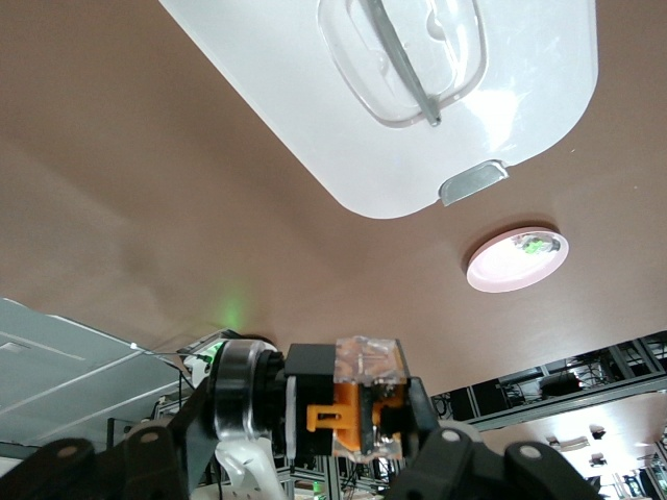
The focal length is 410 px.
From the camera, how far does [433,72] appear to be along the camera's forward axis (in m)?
0.295

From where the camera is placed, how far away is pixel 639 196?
658 mm

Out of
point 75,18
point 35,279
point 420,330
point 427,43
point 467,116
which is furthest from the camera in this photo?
point 420,330

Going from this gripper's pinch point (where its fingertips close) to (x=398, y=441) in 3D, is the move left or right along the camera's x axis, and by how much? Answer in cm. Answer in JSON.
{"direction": "right", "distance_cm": 3.1}

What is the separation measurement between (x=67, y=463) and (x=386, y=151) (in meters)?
0.303

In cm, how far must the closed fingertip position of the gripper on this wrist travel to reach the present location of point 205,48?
23.6

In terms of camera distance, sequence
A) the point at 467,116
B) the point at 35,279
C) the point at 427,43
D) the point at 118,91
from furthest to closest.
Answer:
the point at 35,279
the point at 118,91
the point at 467,116
the point at 427,43

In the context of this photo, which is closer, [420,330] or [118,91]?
[118,91]

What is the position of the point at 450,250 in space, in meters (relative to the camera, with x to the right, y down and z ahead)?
(0.203, -0.007, 0.720)

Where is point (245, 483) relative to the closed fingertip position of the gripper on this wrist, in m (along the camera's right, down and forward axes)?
(-0.148, 0.335, 0.530)

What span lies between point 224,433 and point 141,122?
435 mm

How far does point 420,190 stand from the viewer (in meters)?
0.382

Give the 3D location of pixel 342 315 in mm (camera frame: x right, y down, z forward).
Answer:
(12, 128, 857)

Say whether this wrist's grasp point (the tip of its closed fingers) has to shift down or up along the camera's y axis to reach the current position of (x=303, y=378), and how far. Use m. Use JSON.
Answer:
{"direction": "up", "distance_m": 0.021}

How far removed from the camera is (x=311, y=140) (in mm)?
331

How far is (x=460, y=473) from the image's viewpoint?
0.314 feet

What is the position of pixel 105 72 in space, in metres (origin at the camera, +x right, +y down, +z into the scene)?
(-0.240, -0.189, 0.416)

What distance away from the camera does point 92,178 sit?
1.693ft

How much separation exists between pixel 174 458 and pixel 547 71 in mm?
341

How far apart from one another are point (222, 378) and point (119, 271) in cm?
62.3

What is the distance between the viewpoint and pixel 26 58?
0.398 meters

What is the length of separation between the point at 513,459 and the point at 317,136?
0.909ft

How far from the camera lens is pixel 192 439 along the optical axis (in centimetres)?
12.2

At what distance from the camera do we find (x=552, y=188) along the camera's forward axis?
62.1cm

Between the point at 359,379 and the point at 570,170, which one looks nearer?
the point at 359,379

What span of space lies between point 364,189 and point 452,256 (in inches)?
16.11
